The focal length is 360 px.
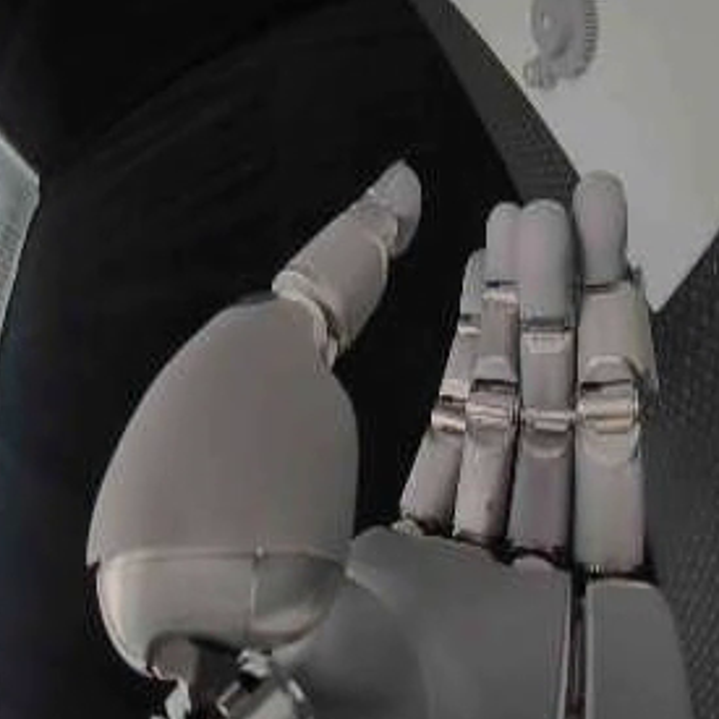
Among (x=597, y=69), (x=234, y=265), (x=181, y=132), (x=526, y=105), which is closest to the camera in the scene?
(x=597, y=69)

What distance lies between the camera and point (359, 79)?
1.120m

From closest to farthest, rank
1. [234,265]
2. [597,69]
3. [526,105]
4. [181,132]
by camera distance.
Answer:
[597,69] → [526,105] → [234,265] → [181,132]

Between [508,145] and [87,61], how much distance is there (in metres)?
1.845

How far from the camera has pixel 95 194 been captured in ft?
4.494

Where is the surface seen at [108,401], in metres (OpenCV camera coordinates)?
(-0.786, 0.115, 0.976)

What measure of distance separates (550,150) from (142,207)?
1431mm

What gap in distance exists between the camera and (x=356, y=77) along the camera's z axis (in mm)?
1128

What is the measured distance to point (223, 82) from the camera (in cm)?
134.3

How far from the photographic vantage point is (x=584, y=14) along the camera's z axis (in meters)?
0.154

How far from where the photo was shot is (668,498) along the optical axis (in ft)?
0.714

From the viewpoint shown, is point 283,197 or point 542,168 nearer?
point 542,168

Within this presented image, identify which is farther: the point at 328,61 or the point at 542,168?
the point at 328,61

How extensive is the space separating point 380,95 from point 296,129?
0.300m

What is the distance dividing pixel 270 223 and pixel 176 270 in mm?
343

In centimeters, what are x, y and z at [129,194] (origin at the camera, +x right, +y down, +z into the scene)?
(-97.7, -53.6, 127.9)

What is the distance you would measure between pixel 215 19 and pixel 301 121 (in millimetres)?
689

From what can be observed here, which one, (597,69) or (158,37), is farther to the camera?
(158,37)

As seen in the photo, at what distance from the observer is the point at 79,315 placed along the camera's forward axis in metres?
1.131

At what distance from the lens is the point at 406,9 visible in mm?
1185

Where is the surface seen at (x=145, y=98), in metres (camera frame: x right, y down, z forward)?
(-1.115, -1.043, 1.461)

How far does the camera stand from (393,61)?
1.112m

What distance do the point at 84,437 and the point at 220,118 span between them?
1.064 metres
